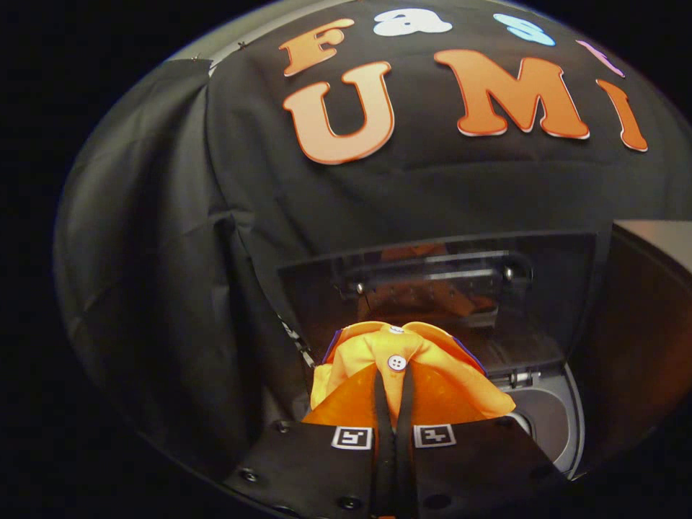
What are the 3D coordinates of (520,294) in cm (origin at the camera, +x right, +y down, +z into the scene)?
(20.1, 4.6, 21.8)

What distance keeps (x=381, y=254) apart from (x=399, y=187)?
0.393 meters

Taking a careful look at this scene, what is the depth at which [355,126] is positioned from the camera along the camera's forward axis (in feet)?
1.835

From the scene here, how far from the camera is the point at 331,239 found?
752 mm

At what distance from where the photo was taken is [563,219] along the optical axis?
1.378 feet

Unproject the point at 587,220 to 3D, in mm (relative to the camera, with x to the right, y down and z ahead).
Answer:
(645, -139, 383)

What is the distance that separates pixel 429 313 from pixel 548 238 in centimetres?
17.8

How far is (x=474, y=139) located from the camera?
1.476 ft

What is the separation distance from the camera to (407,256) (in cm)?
26.1

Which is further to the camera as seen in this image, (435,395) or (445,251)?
(445,251)

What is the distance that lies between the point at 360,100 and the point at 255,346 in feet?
3.287

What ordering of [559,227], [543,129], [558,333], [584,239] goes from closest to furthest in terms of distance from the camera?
[584,239], [558,333], [543,129], [559,227]

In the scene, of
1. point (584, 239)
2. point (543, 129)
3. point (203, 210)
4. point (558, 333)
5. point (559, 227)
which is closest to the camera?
point (584, 239)

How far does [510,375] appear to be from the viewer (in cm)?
24.6

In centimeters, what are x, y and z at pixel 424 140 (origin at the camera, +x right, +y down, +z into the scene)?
(18.0, -35.3, 50.6)

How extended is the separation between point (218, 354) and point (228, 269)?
337 millimetres

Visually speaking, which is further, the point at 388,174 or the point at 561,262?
the point at 388,174

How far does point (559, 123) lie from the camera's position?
0.312 m

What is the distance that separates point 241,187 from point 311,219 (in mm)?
303

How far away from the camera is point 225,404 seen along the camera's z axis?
1.888 ft

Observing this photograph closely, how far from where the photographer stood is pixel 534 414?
0.184 metres

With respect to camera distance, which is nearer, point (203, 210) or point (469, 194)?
point (469, 194)

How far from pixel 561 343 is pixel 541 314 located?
7.8cm
